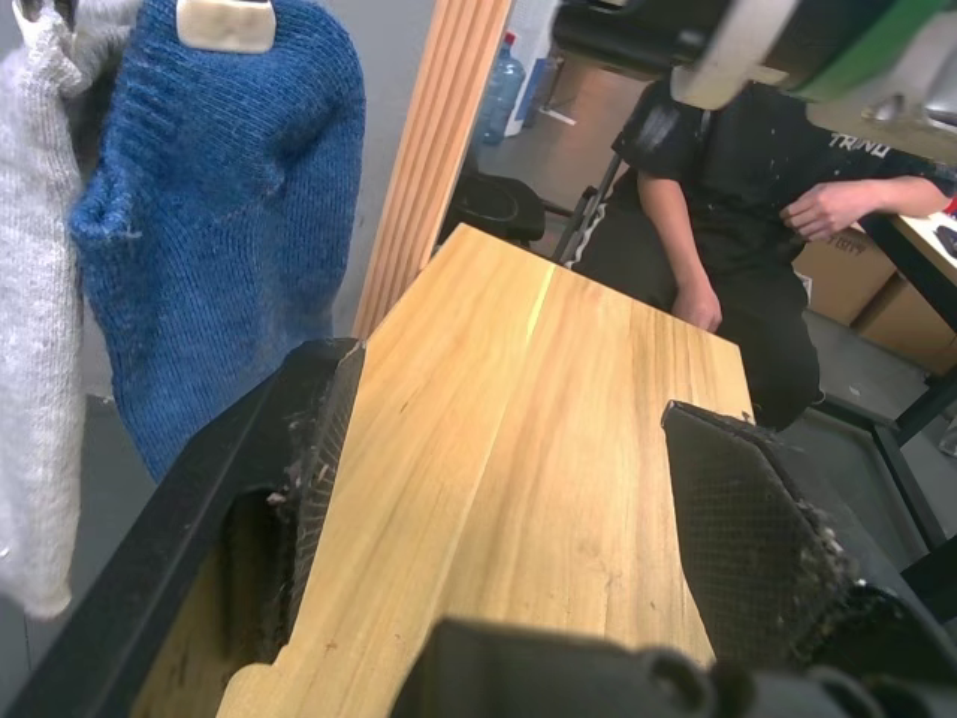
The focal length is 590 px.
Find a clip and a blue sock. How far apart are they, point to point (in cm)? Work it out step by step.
Clip: at (225, 26), depth ≈ 8.9 cm
Blue sock: at (214, 213), depth ≈ 10.1 cm
Difference in the image plane ≈ 2.6 cm
Depth difference = 10.1 - 8.9 = 1.2 cm
Total distance = sqrt(difference in the image plane^2 + depth difference^2) = sqrt(2.6^2 + 1.2^2) = 2.9 cm
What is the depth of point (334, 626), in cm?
23.1
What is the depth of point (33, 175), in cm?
8.1
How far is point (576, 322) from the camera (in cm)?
44.5
